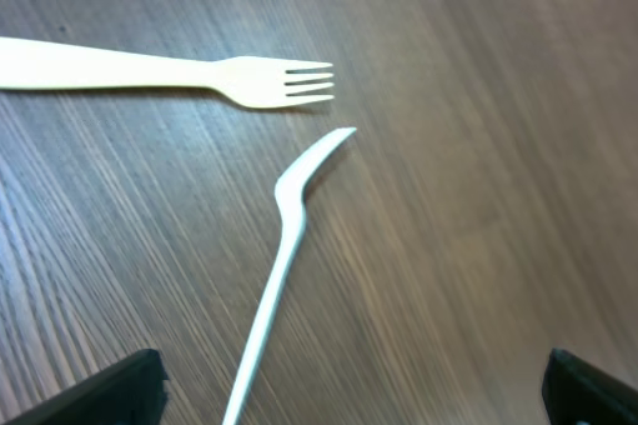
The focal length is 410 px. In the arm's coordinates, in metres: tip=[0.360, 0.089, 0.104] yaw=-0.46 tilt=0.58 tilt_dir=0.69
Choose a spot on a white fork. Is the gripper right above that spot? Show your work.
White fork: at (4, 63)
Going straight down, the gripper lands at: (295, 307)
Error right in the image ≈ -0.132 m
Error up in the image ≈ 0.110 m
Image right, in the arm's axes = (cos(yaw), sin(yaw)) = (cos(-0.46), sin(-0.46)) = (0.896, -0.444)
Image up, in the arm's axes = (-sin(yaw), cos(yaw)) = (0.444, 0.896)
Move = error right * image right + error up * image up = -0.132 * (0.896, -0.444) + 0.110 * (0.444, 0.896) = (-0.069, 0.157) m
Goal = tip + move = (0.360, 0.089) + (-0.069, 0.157) = (0.291, 0.246) m
Distance to move = sqrt((-0.069)^2 + 0.157^2) = 0.171 m
Lined up (within 0.02 m)? 0.171 >= 0.02, so no
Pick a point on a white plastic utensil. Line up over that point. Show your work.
White plastic utensil: at (290, 185)
Going straight down, the gripper lands at: (295, 307)
Error right in the image ≈ -0.004 m
Error up in the image ≈ 0.063 m
Image right, in the arm's axes = (cos(yaw), sin(yaw)) = (cos(-0.46), sin(-0.46)) = (0.896, -0.444)
Image up, in the arm's axes = (-sin(yaw), cos(yaw)) = (0.444, 0.896)
Move = error right * image right + error up * image up = -0.004 * (0.896, -0.444) + 0.063 * (0.444, 0.896) = (0.024, 0.058) m
Goal = tip + move = (0.360, 0.089) + (0.024, 0.058) = (0.384, 0.147) m
Distance to move = sqrt(0.024^2 + 0.058^2) = 0.063 m
Lined up to begin with (within 0.02 m)? 0.063 >= 0.02, so no
